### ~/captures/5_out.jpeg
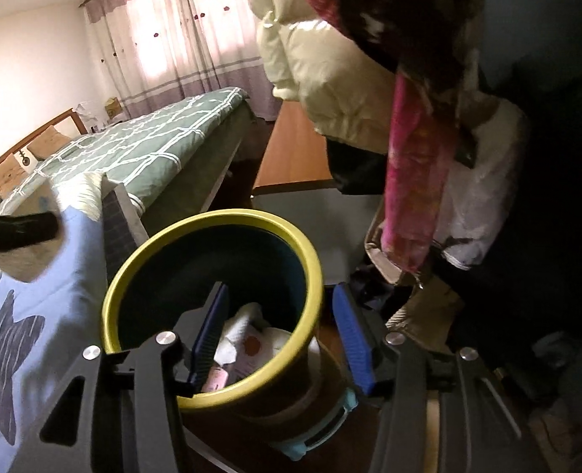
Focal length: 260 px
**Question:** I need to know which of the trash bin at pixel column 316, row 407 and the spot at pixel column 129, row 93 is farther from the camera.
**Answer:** The spot at pixel column 129, row 93.

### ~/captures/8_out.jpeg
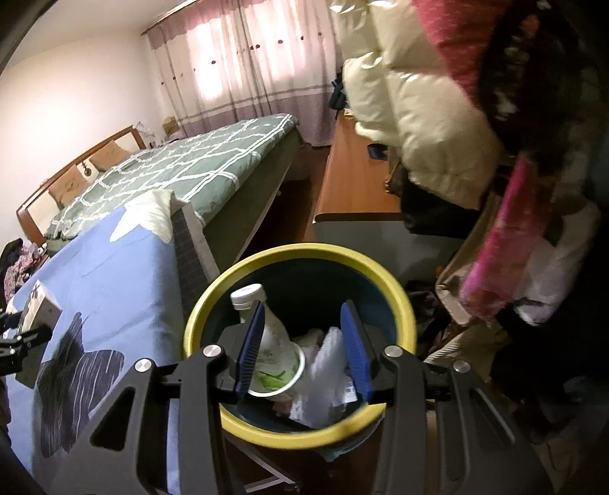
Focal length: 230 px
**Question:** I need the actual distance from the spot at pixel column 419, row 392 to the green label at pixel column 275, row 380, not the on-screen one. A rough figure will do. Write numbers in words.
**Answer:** Twenty-six centimetres.

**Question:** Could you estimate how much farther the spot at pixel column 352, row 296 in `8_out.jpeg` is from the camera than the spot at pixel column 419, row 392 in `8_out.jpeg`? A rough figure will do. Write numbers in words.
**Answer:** Twenty-four centimetres.

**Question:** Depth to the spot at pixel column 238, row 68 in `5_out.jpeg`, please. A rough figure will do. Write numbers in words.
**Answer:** Two hundred thirty-eight centimetres.

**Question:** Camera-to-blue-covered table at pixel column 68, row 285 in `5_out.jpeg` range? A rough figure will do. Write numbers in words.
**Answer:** Nineteen centimetres.

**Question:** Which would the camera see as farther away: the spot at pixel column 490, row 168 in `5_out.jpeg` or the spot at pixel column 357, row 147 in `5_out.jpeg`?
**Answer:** The spot at pixel column 357, row 147 in `5_out.jpeg`.

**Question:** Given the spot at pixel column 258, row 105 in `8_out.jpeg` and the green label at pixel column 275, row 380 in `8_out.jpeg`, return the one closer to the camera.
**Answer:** The green label at pixel column 275, row 380 in `8_out.jpeg`.

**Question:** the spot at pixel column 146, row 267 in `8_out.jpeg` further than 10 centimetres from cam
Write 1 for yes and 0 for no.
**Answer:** 1

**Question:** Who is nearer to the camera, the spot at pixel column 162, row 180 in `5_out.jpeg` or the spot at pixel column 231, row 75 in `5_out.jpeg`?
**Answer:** The spot at pixel column 162, row 180 in `5_out.jpeg`.

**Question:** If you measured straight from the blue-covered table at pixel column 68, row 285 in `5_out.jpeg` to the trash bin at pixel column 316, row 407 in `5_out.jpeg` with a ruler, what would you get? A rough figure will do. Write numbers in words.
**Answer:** Forty-four centimetres.

